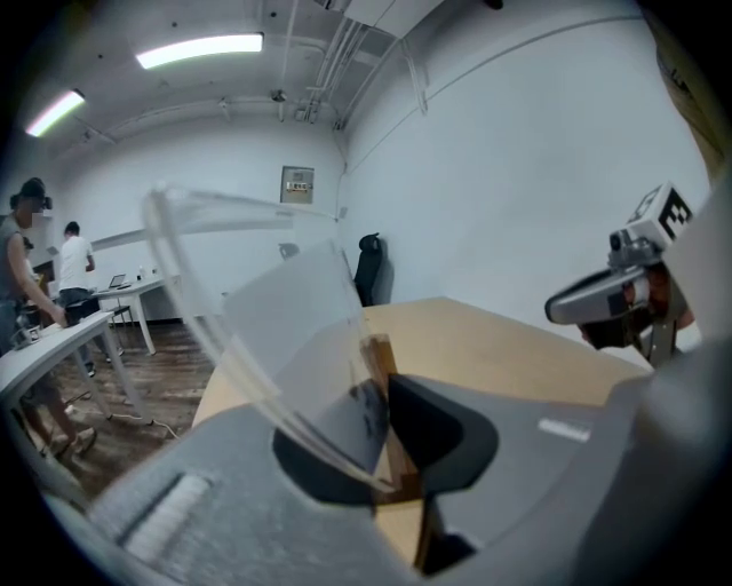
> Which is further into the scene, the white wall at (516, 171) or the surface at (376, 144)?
The surface at (376, 144)
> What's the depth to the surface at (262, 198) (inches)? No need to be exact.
About 76 in
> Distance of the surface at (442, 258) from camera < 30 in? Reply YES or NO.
NO
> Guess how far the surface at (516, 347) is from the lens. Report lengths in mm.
About 419 mm
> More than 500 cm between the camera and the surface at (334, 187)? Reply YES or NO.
NO
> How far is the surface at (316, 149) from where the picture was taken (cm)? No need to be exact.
About 203 cm
